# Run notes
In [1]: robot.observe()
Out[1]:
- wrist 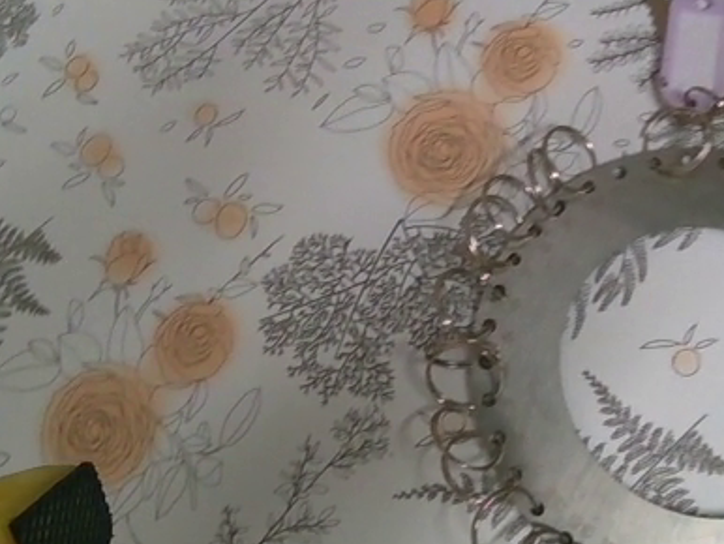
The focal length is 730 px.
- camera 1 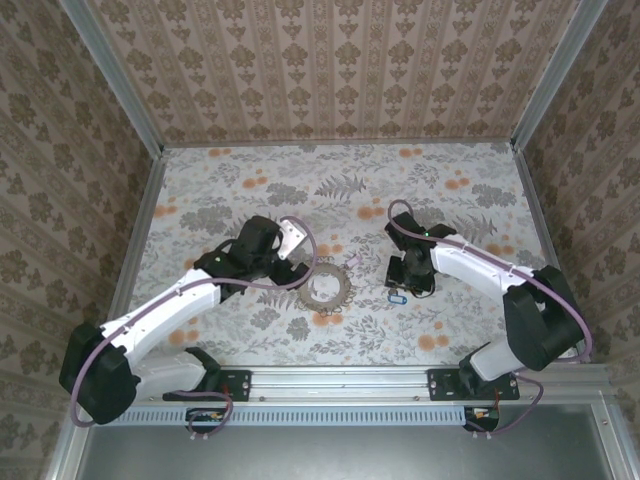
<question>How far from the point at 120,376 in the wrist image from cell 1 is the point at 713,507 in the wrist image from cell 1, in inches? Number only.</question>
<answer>7.5</answer>
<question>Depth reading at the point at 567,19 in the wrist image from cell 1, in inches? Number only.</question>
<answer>9.7</answer>
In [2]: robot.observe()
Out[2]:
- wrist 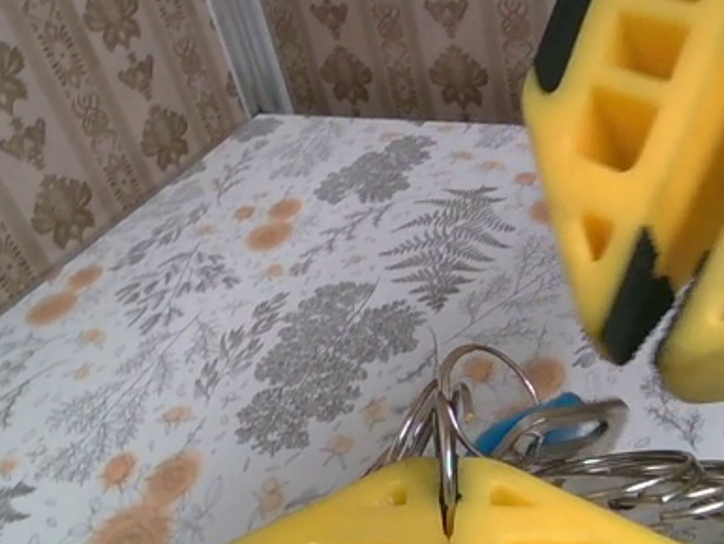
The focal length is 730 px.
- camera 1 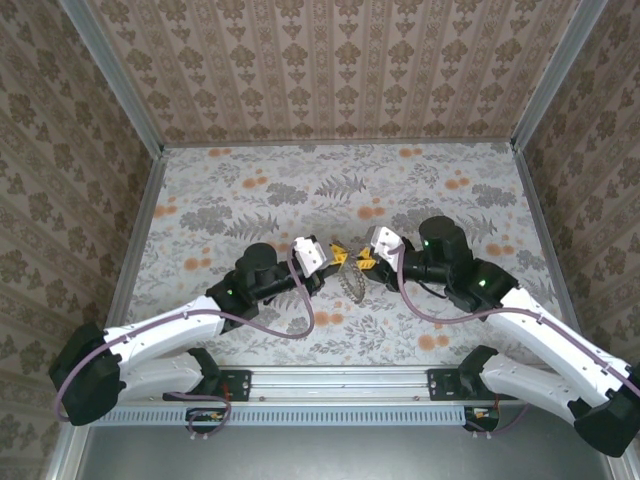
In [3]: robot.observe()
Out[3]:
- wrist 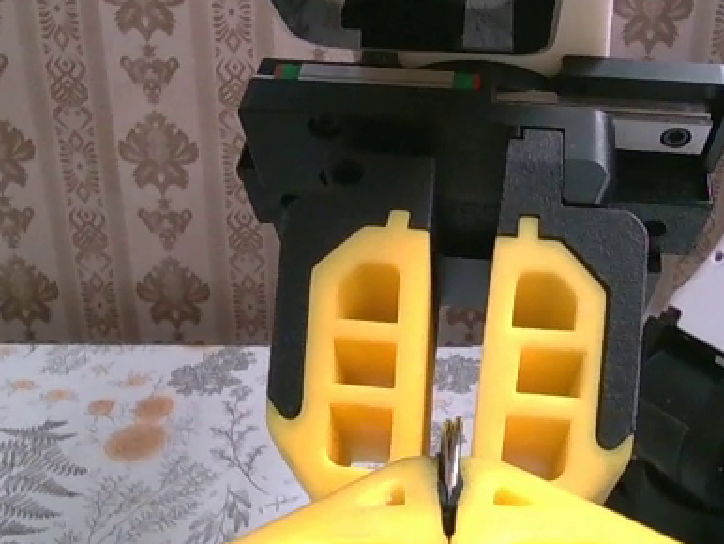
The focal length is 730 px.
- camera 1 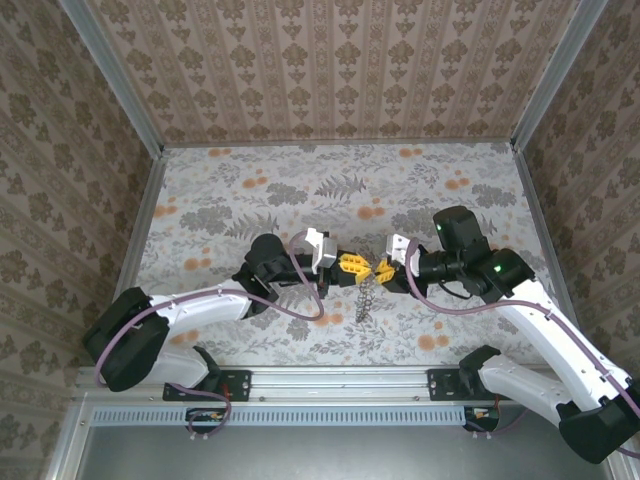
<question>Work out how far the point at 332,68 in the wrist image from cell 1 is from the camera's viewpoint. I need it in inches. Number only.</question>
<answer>10.3</answer>
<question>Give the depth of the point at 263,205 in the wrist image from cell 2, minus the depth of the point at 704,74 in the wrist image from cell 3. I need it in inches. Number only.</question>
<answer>21.3</answer>
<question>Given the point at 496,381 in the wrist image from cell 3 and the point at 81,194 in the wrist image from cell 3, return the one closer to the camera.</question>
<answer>point at 496,381 in the wrist image from cell 3</answer>
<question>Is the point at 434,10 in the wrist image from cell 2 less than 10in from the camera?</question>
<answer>nope</answer>
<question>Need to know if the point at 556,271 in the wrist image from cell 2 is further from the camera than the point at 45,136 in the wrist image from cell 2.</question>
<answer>nope</answer>
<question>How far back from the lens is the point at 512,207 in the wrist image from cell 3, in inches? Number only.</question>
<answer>4.9</answer>
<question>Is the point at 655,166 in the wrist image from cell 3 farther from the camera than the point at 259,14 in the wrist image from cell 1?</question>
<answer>nope</answer>
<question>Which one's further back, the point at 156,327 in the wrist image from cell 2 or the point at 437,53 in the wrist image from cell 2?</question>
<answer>point at 437,53 in the wrist image from cell 2</answer>
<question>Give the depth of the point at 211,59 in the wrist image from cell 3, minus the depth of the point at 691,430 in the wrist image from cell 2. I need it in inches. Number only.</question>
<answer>9.6</answer>
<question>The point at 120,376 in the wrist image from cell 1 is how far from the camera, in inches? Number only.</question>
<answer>10.0</answer>
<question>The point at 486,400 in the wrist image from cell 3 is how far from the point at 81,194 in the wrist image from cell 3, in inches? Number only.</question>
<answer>24.4</answer>
